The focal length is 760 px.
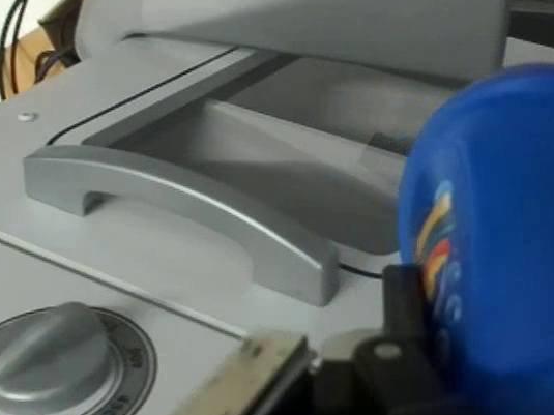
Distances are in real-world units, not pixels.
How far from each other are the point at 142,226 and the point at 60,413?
88 millimetres

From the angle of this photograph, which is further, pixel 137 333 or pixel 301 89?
pixel 301 89

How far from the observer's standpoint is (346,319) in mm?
248

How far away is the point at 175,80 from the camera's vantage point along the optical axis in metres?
0.39

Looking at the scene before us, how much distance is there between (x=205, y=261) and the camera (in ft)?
0.89

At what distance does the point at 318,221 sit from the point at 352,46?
0.10m

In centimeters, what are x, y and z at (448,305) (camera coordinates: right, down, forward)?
(3.2, 1.8, 13.9)

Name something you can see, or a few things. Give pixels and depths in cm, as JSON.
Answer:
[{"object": "blue bottle", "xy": [541, 237], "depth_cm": 13.3}]

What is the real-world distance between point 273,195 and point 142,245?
13.8 centimetres

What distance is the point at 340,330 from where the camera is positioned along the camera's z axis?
9.58 inches

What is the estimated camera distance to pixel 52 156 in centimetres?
28.7

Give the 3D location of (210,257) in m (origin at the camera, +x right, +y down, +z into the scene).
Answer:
(-0.023, 0.018, 0.273)

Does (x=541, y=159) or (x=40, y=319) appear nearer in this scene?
(x=541, y=159)

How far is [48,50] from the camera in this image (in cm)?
94.4

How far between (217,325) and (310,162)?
0.509 ft

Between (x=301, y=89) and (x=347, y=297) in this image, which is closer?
(x=347, y=297)

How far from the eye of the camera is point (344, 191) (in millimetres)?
380

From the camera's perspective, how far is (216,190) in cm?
26.0
